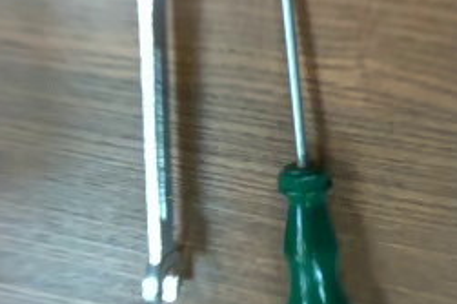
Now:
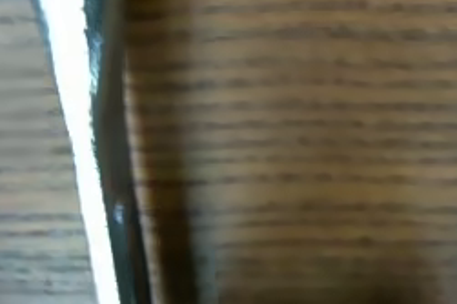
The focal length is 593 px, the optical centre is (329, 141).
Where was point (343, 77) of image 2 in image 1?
[264, 4]
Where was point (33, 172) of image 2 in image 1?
[115, 33]
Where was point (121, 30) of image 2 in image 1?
out of view
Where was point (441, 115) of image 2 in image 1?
[309, 29]
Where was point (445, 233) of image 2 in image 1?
[308, 93]
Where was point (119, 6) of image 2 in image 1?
out of view
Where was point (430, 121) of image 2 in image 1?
[303, 31]
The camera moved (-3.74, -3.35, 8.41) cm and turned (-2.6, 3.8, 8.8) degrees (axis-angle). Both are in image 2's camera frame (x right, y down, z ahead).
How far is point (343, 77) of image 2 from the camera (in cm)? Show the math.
Match in image 1: (264, 4)
Lens distortion: small
Corrected for the turn = (264, 4) rotated by (2.6, -3.8, -8.8) degrees = (200, -11)
Disparity in x = 200 - 343 = -143 px
Pixels from centre = 200 - 329 = -129 px
Depth = (focal length * move right - pixels from centre * move ahead) / disparity = (593 * (-3.74) - (-129) * 8.41) / (-143) = (-2217.82 - (-1084.89)) / (-143) = -1132.93 / (-143) = 7.9 cm
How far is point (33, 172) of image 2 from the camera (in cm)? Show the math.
Match in image 1: (115, 33)
Lens distortion: small
Corrected for the turn = (115, 33) rotated by (2.6, -3.8, -8.8) degrees = (51, 40)
Disparity in y = 40 - 172 = -132 px
Pixels from centre = 40 - 141 = -101 px
Depth = (focal length * move down - pixels from centre * move ahead) / disparity = (593 * (-3.35) - (-101) * 8.41) / (-132) = (-1986.55 - (-849.41)) / (-132) = -1137.14 / (-132) = 8.6 cm
